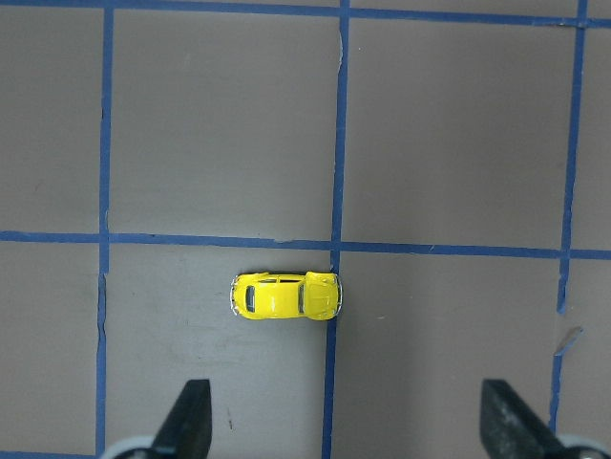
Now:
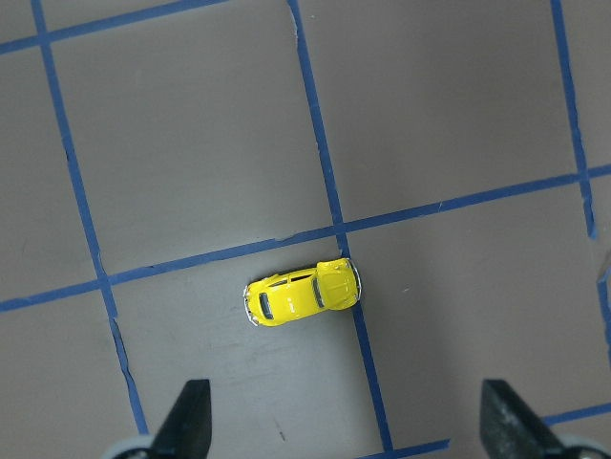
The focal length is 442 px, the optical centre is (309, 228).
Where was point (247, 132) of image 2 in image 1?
[274, 136]
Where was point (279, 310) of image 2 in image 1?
[261, 305]
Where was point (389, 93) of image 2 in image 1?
[411, 135]
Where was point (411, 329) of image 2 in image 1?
[377, 354]
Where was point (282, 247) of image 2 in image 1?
[278, 248]
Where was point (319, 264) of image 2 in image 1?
[308, 273]
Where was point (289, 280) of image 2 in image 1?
[278, 281]
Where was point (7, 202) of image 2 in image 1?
[34, 140]
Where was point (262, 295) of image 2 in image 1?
[249, 287]
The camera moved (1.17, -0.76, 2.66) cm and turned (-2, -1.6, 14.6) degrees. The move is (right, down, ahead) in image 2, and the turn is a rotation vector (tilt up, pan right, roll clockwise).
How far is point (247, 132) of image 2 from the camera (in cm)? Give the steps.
Same point in image 1: (274, 136)
Lens distortion: small
Corrected for the turn = (274, 136) rotated by (2, 1.6, -14.6) degrees = (262, 131)
Disparity in x = 262 - 247 = 15 px
Pixels from centre = 262 - 309 = -47 px
Depth = (focal length × move right - pixels from centre × move ahead) / disparity = (442 × 1.17 - (-47) × 2.66) / 15 = (517.14 - (-125.02)) / 15 = 642.16 / 15 = 42.8 cm
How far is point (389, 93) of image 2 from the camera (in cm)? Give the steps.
Same point in image 1: (411, 135)
Lens distortion: small
Corrected for the turn = (411, 135) rotated by (2, 1.6, -14.6) degrees = (396, 94)
Disparity in x = 396 - 389 = 7 px, too small to triangulate
Depth by eye ≈ 42.4 cm
